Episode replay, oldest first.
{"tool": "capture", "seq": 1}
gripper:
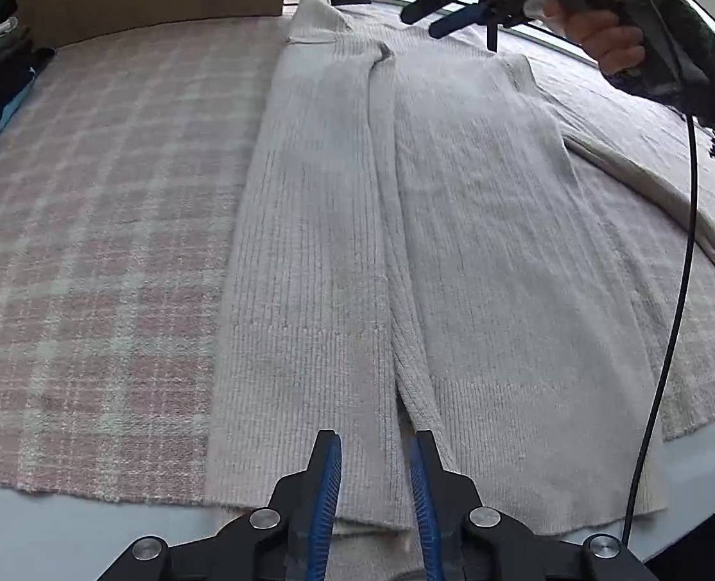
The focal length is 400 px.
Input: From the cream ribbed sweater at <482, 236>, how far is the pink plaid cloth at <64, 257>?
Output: 0.256 m.
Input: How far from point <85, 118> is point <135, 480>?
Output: 0.335 m.
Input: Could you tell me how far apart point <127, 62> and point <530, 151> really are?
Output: 0.462 m.
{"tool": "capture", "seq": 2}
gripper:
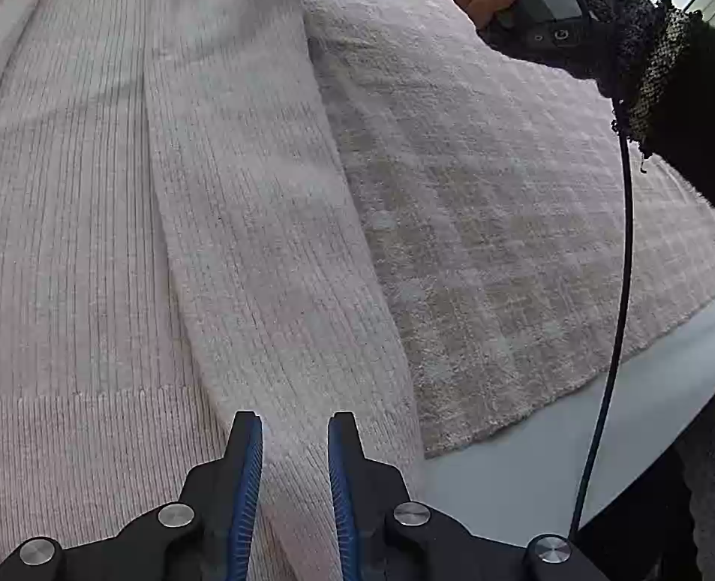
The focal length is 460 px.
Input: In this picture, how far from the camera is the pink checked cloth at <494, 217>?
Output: 0.265 m.
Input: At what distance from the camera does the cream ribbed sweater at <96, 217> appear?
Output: 0.167 m.
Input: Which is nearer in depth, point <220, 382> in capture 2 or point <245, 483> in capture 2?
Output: Point <245, 483> in capture 2.
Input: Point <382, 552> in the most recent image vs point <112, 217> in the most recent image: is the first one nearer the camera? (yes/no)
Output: Yes.
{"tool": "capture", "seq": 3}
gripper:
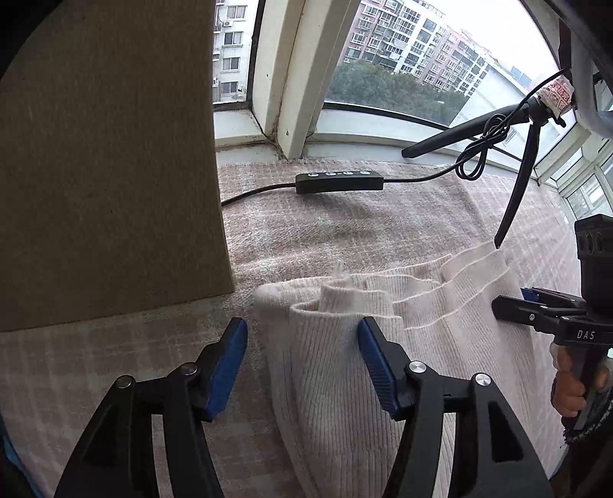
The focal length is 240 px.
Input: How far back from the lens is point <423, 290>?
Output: 0.167 m.
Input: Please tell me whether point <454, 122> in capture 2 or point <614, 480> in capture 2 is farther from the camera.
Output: Point <454, 122> in capture 2.
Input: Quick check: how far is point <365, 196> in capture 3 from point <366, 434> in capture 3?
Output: 0.191 m.
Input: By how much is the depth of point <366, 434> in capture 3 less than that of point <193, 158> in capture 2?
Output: 0.092 m.
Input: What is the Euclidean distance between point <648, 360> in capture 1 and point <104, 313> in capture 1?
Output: 0.331 m.
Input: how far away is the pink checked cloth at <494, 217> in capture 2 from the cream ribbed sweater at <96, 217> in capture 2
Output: 0.212 m.
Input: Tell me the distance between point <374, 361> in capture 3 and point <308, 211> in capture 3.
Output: 0.130 m.
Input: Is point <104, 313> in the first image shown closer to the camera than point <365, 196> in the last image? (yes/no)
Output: Yes.
